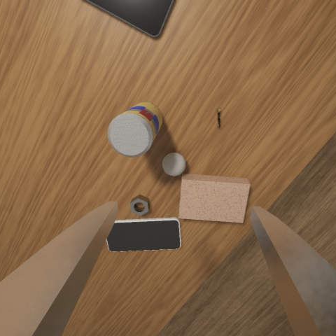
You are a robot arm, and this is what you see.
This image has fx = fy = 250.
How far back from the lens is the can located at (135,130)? about 28.5 cm
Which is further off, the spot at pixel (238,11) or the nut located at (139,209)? the nut located at (139,209)
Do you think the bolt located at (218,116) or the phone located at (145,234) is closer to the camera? the bolt
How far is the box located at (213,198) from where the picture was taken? about 42.6 cm
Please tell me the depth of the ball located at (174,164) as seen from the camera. about 39.8 cm
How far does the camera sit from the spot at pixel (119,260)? about 52.4 cm
